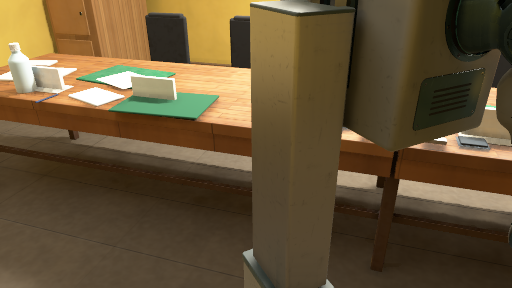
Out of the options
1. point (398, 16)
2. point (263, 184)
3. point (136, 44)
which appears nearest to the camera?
point (398, 16)

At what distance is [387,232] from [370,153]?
1.549ft

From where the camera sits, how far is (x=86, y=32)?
4289 mm

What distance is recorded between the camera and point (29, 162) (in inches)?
118.61

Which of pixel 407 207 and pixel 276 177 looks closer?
pixel 276 177

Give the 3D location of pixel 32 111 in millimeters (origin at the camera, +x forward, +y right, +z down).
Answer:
(2134, -1277, -186)

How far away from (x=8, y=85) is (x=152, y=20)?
1606 millimetres

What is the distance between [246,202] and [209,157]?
0.710 metres

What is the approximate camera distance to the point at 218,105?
198.5 centimetres

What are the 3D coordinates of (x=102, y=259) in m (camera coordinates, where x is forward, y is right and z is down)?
(2.029, -0.834, 0.628)

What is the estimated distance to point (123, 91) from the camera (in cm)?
221.0

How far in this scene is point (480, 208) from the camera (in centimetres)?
241.2

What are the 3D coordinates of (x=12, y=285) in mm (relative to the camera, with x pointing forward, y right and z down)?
(1872, -1220, 709)

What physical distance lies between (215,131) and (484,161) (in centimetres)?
114.2

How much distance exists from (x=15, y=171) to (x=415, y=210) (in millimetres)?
2931

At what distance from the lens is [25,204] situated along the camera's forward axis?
249.4cm

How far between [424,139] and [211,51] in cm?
501.8

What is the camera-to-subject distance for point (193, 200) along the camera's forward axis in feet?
8.264

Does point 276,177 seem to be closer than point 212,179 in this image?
Yes

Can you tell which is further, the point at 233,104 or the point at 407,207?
the point at 407,207

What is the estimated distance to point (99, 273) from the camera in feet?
6.361

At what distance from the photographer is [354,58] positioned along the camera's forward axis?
0.522 m

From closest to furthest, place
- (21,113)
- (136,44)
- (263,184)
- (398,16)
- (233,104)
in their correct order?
1. (398,16)
2. (263,184)
3. (233,104)
4. (21,113)
5. (136,44)
